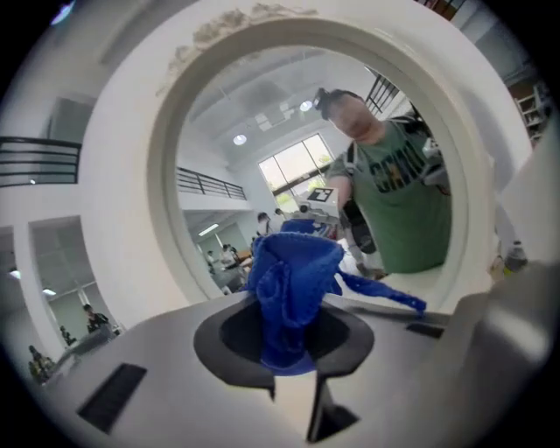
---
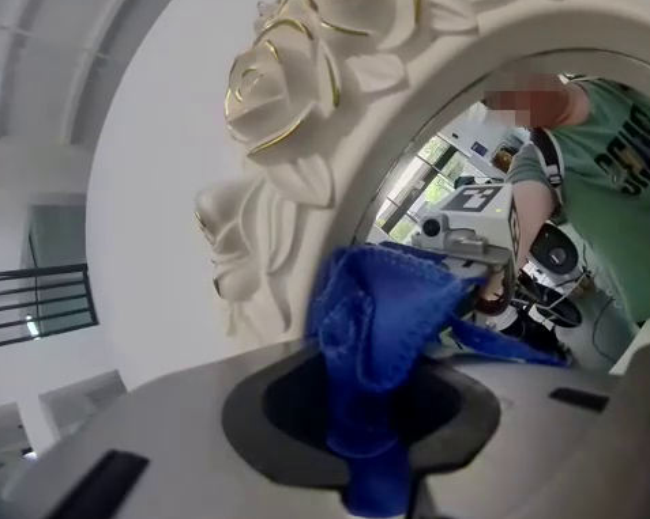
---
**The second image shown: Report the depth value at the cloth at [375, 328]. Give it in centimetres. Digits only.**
8.8

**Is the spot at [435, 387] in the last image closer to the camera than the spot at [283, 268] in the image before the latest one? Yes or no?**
Yes

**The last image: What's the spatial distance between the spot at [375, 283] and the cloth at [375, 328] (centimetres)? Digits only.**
2.0

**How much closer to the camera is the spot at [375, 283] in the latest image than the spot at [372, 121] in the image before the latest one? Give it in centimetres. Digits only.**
27.1

